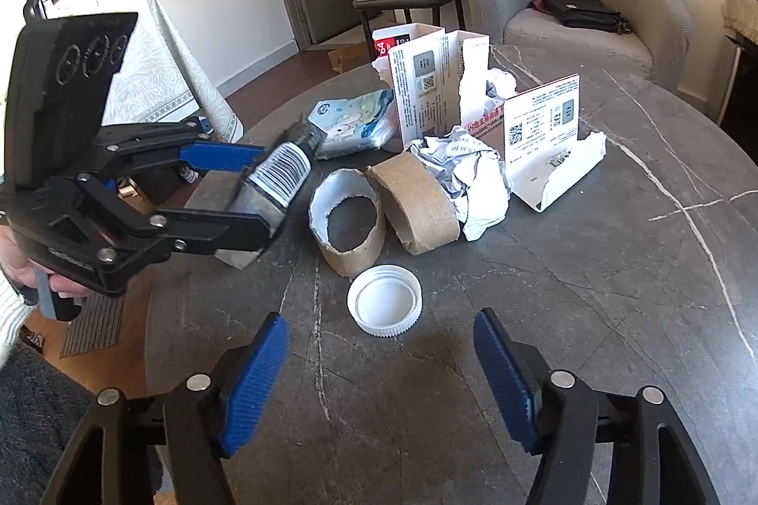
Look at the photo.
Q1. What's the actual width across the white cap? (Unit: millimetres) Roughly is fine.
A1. 32 mm

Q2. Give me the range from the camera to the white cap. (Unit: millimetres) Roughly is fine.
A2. 143 mm

